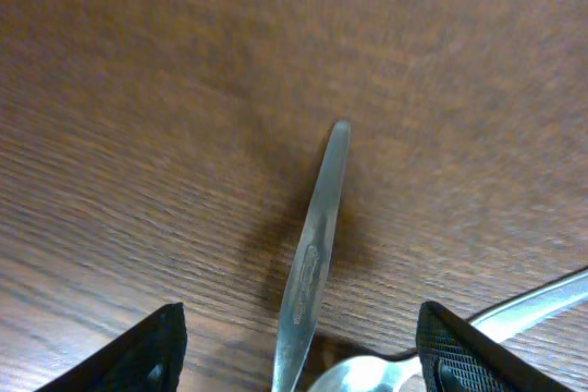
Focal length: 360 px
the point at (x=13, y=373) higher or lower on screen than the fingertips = lower
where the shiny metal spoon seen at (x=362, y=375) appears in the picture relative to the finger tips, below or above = below
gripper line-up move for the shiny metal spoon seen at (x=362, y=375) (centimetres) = right: 2.0, down: 3.0
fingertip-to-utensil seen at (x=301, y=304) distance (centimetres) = 2.1
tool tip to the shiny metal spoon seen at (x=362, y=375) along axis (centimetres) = 0.6
